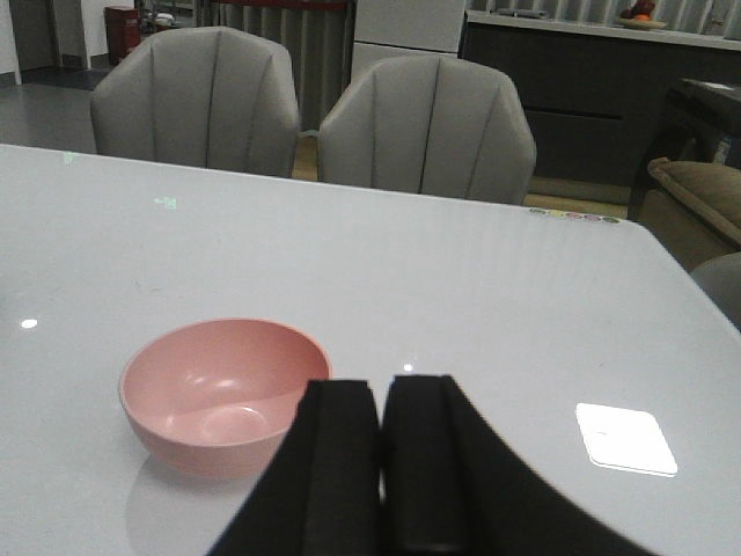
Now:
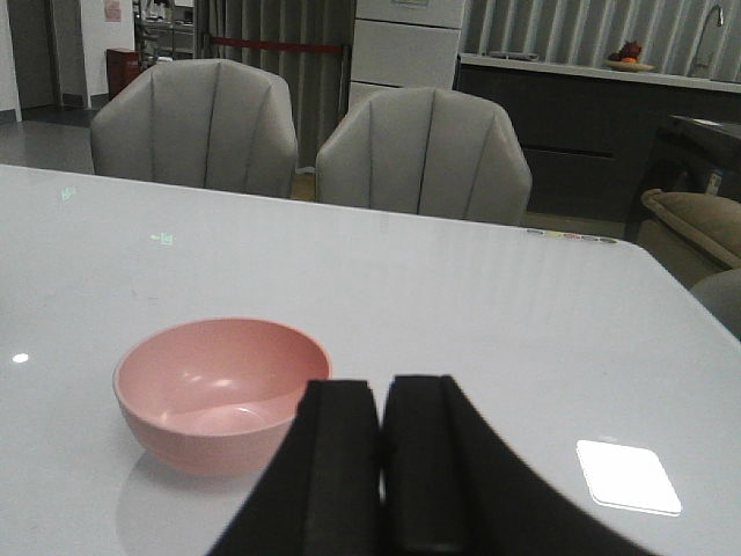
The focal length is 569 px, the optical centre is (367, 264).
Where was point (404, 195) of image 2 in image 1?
[407, 169]
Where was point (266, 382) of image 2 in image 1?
[268, 382]
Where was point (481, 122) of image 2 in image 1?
[486, 92]
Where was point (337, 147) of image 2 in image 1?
[340, 120]
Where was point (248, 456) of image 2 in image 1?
[250, 463]
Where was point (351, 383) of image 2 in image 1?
on the gripper
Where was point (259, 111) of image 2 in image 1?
[260, 83]
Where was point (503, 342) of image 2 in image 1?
[501, 332]
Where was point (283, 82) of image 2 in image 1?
[284, 51]
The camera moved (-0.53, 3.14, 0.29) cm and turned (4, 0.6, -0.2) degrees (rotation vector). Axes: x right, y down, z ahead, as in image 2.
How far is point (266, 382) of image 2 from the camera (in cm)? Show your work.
Same point in image 1: (268, 382)
Lens distortion: small
With the camera's turn undone = (268, 382) rotated by (-4, -0.6, 0.2) degrees = (260, 424)
Disparity in y = 424 − 382 = 42 px
Pixels from centre = 424 − 264 = 160 px
Depth = (focal length × move down − pixels from centre × move ahead) ÷ disparity = (569 × 3.14 − 160 × 0.29) ÷ 42 = (1786.66 − 46.4) ÷ 42 = 1740.26 ÷ 42 = 41.4 cm
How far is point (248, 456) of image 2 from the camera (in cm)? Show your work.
Same point in image 1: (250, 463)
Lens distortion: small
With the camera's turn undone = (250, 463) rotated by (-4, -0.6, 0.2) degrees = (240, 509)
Disparity in y = 509 − 456 = 53 px
Pixels from centre = 509 − 264 = 245 px
Depth = (focal length × move down − pixels from centre × move ahead) ÷ disparity = (569 × 3.14 − 245 × 0.29) ÷ 53 = (1786.66 − 71.05) ÷ 53 = 1715.61 ÷ 53 = 32.4 cm
